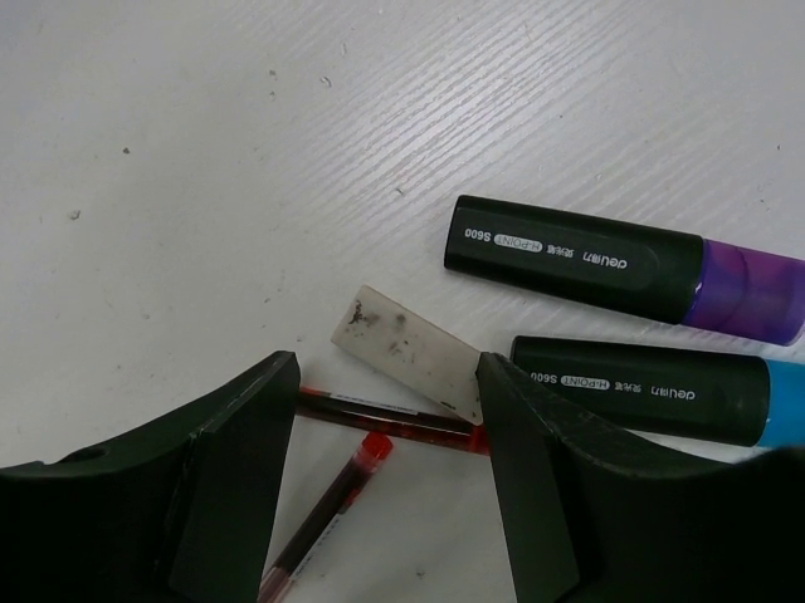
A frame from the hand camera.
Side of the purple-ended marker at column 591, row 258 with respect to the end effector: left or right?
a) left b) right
b

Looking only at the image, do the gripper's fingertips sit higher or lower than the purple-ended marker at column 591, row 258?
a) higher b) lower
b

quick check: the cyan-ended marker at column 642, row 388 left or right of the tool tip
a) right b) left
a

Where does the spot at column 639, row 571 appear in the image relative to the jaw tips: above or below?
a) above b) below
b

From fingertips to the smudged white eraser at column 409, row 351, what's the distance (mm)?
9 mm

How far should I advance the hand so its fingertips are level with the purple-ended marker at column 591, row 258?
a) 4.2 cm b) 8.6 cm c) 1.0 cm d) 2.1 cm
d

